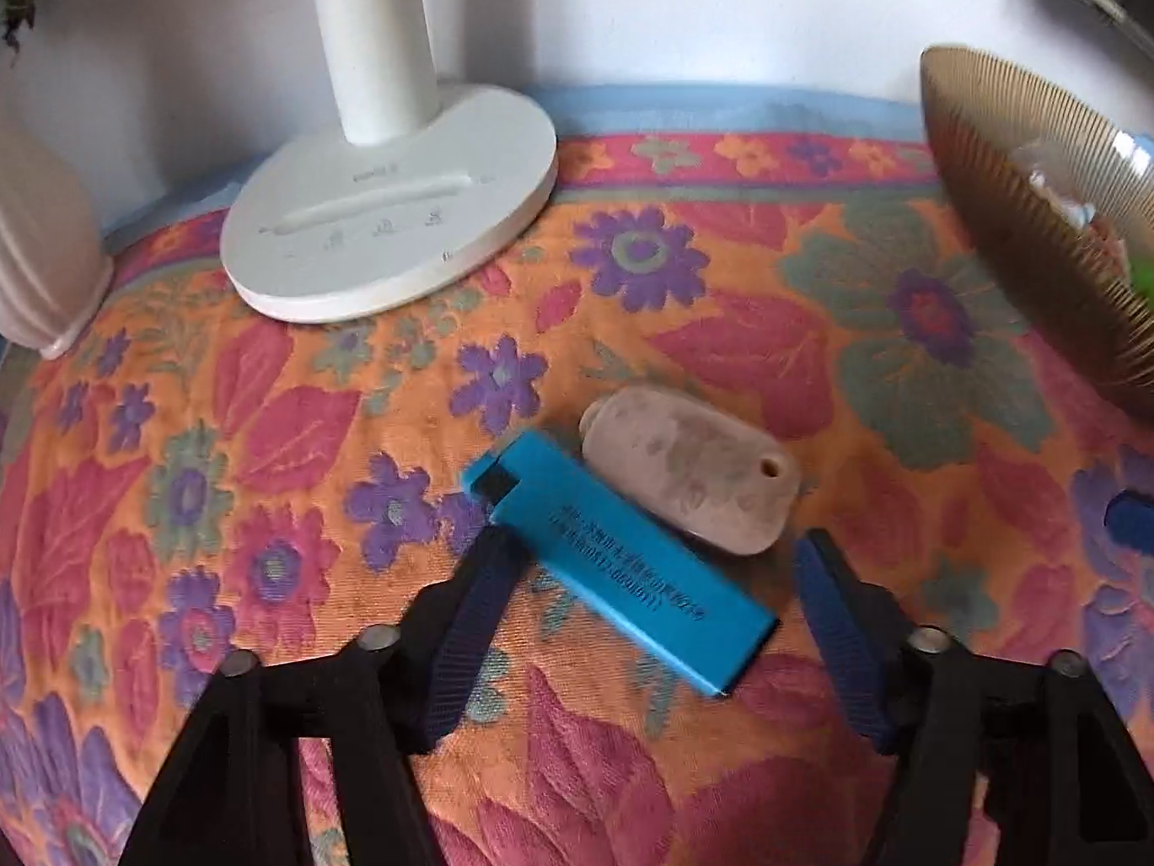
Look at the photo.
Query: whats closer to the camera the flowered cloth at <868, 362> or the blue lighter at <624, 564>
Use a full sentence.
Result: Of the blue lighter at <624, 564> and the flowered cloth at <868, 362>, the one nearer the lens is the blue lighter.
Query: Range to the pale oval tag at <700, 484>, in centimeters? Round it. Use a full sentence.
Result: The estimated depth of the pale oval tag at <700, 484> from the camera is 13cm.
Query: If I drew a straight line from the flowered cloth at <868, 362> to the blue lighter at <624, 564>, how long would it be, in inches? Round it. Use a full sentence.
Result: The blue lighter at <624, 564> lies at a distance from the flowered cloth at <868, 362> of about 4in.
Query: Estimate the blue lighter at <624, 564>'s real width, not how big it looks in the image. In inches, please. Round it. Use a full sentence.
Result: A gripper closing on the blue lighter at <624, 564> needs an opening of about 1in.
